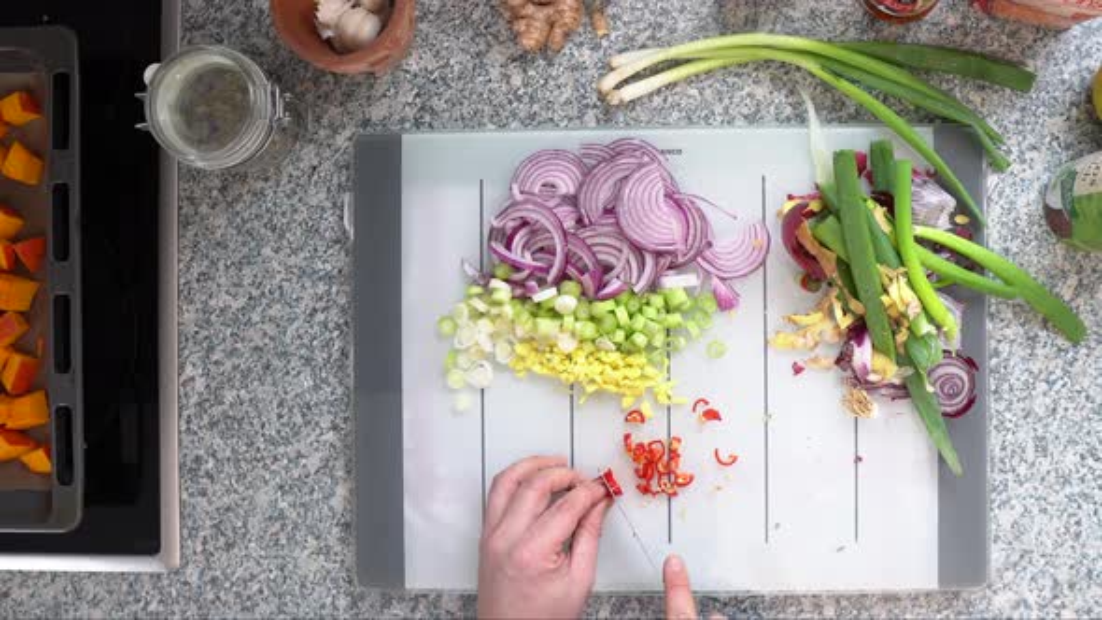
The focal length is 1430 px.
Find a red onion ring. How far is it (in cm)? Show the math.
Position in the image: (649, 213)
Endpoints: (634, 172), (664, 253)
Size in pixels = √((664 - 634)² + (253 - 172)²) = 86 px
Actual size ≈ 6.6 cm
Distance = focal length × actual size / size in pixels = 1430 × 6.6 / 86 = 109.7 cm
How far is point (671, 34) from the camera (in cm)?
113.4
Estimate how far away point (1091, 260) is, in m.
1.13
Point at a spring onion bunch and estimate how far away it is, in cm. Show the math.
Position in the image: (841, 77)
Endpoints: (613, 58), (1028, 88)
Size in pixels = √((1028 - 613)² + (88 - 58)²) = 416 px
Actual size ≈ 32.4 cm
Distance = focal length × actual size / size in pixels = 1430 × 32.4 / 416 = 111.4 cm
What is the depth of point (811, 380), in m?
1.12
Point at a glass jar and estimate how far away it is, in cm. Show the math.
Position in the image: (221, 111)
Endpoints: (146, 84), (297, 137)
Size in pixels = √((297 - 146)² + (137 - 84)²) = 160 px
Actual size ≈ 12.1 cm
Distance = focal length × actual size / size in pixels = 1430 × 12.1 / 160 = 108.1 cm
